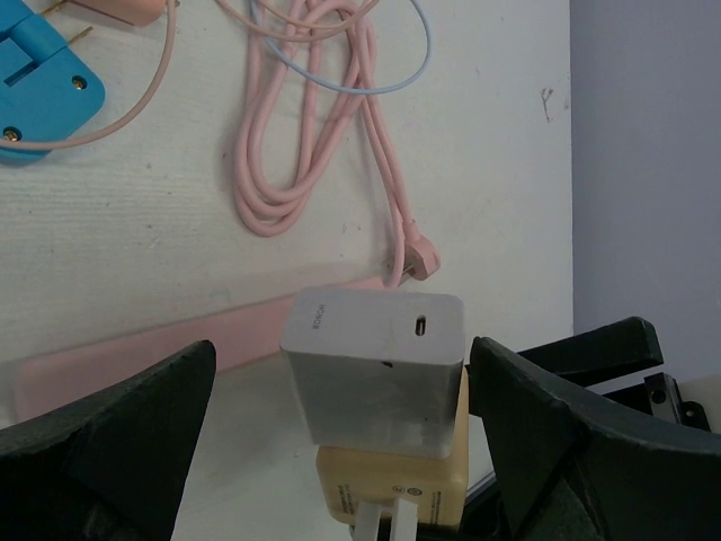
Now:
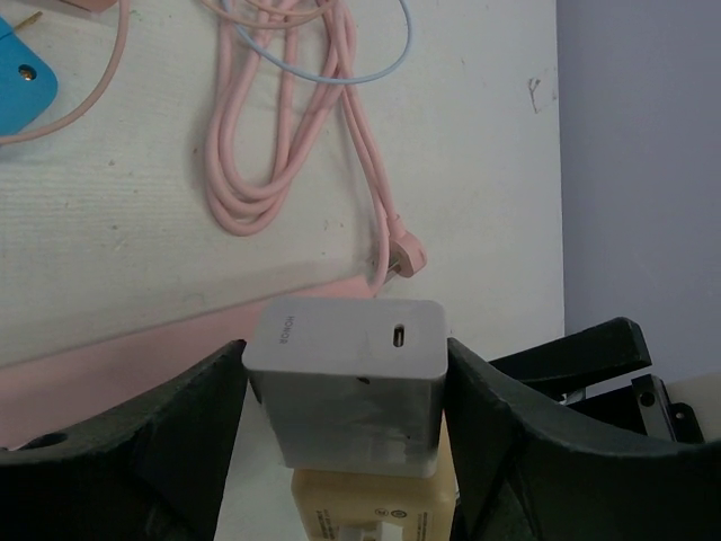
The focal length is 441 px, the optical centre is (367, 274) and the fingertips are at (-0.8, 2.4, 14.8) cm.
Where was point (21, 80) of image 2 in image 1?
[74, 89]
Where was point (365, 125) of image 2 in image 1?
[384, 132]
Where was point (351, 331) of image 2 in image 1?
[377, 323]
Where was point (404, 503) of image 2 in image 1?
[420, 482]
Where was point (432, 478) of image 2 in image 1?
[446, 459]
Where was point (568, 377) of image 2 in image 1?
[581, 372]
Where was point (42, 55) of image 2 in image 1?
[91, 66]
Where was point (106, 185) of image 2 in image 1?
[143, 187]
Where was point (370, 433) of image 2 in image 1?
[390, 414]
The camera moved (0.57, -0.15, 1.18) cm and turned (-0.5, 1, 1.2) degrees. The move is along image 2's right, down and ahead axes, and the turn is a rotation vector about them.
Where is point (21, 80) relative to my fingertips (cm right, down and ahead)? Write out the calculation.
In image 1: (74, 89)
Lens distortion: small
With the camera's turn undone = (74, 89) rotated by (0.5, -1, -1.2) degrees = (58, 89)
Shift in x = 58 - 21 = 37 px
Pixels from centre = 58 - 367 = -309 px
Depth = (focal length * move right - pixels from centre * move ahead) / shift = (441 * 0.57 - (-309) * 1.18) / 37 = (251.37 - (-364.62)) / 37 = 615.99 / 37 = 16.6 cm
Right of the camera ≈ -13.2 cm
Down from the camera ≈ -7.4 cm
Offset = (right, down, depth) - fingertips = (-13.2, -7.4, 16.6) - (-0.8, 2.4, 14.8) = (-12.4, -9.8, 1.8) cm
Would closing now pinch that exact spot? no
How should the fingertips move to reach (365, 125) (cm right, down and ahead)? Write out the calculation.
In image 1: (384, 132)
Lens distortion: small
With the camera's turn undone = (384, 132) rotated by (0.5, -1, -1.2) degrees = (373, 128)
Shift in x = 373 - 365 = 8 px, too small to triangulate
Depth by eye ≈ 29.8 cm
Right of the camera = (x - centre x) * depth / focal length = (365 - 367) * 29.8 / 441 = -0.1 cm
Down from the camera = (y - centre y) * depth / focal length = (125 - 274) * 29.8 / 441 = -10.1 cm
Offset = (right, down, depth) - fingertips = (-0.1, -10.1, 29.8) - (-0.8, 2.4, 14.8) = (0.7, -12.5, 15.0) cm
Would closing now pinch that exact spot? no
